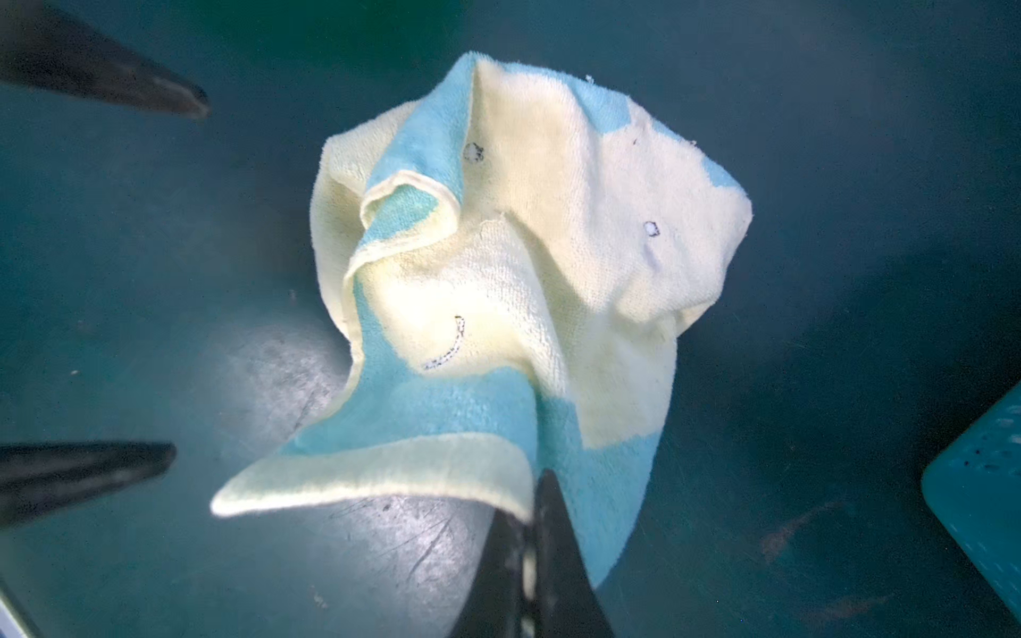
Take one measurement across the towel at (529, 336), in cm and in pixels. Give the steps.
Physical size ≈ 17.4 cm
Endpoints: (317, 269), (671, 381)
Size in the image = √((671 - 317)² + (381 - 269)²) = 371 px
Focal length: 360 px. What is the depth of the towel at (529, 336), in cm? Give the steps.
Distance from the camera = focal length × physical size / size in the image = 360 × 17.4 / 371 = 16.9 cm
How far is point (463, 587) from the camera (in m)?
0.20
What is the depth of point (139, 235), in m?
0.22
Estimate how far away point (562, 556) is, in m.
0.07
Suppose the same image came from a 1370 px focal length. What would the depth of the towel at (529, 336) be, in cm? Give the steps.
Distance from the camera = focal length × physical size / size in the image = 1370 × 17.4 / 371 = 64.3 cm
